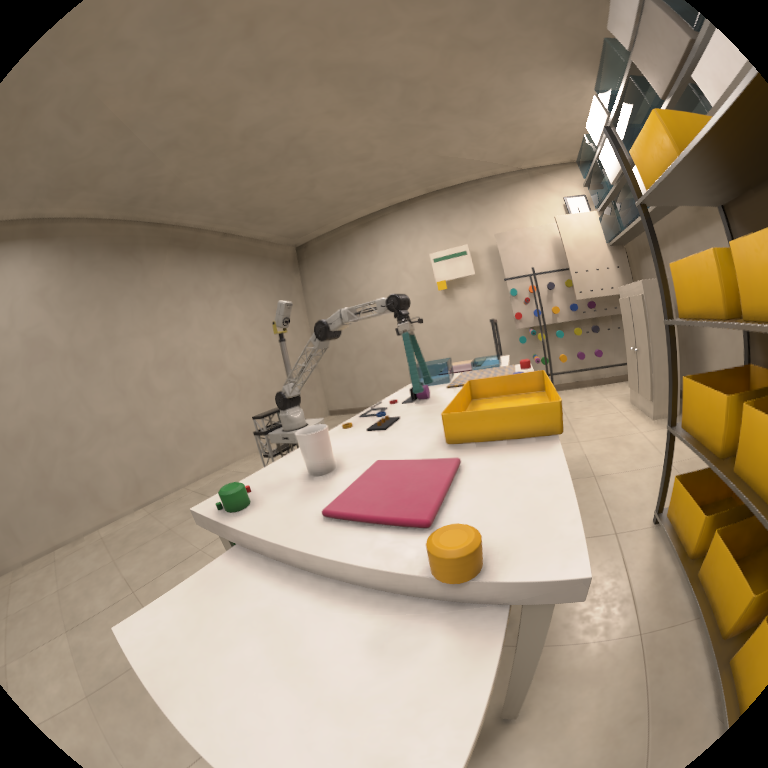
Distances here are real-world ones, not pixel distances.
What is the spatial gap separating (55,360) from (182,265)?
201.7cm

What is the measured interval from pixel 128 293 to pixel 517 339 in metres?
4.99

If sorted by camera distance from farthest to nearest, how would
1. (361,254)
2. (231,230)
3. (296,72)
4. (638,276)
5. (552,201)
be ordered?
(361,254) → (231,230) → (552,201) → (638,276) → (296,72)

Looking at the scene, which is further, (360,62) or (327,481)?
(360,62)

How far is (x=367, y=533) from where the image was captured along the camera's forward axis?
1.462ft

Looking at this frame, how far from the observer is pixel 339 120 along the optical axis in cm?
196.5

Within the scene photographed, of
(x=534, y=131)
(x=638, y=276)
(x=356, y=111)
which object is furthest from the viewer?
(x=638, y=276)

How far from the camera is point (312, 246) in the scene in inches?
192.60

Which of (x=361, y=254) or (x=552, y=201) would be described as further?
(x=361, y=254)

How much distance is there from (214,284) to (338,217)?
7.300 feet

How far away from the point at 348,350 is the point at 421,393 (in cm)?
373.7

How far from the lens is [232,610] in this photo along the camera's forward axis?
325mm

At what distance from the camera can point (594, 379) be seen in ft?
11.06

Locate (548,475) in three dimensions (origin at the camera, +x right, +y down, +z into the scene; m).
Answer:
(0.313, 0.174, 0.480)

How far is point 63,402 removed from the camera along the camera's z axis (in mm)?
1590

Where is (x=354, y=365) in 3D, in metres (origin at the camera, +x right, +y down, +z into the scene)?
(-0.505, -0.316, 5.005)

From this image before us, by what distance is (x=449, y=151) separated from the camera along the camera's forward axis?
107.95 inches

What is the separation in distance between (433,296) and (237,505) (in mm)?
4089

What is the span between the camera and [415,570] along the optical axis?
336mm

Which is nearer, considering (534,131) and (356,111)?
(356,111)

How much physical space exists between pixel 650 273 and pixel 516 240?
1.86 meters

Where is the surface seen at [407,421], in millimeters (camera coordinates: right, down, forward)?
(89, 141, 1100)

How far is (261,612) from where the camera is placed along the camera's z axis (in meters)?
0.33
